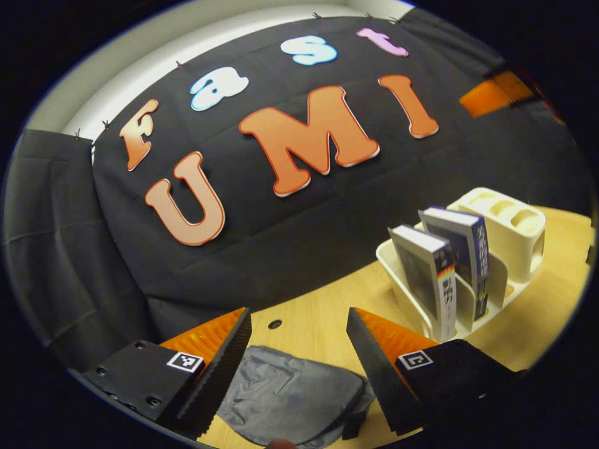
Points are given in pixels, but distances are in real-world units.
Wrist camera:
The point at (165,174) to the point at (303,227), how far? 576 mm.
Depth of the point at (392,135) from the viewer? 554 mm.
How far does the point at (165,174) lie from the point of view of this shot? 615 mm.
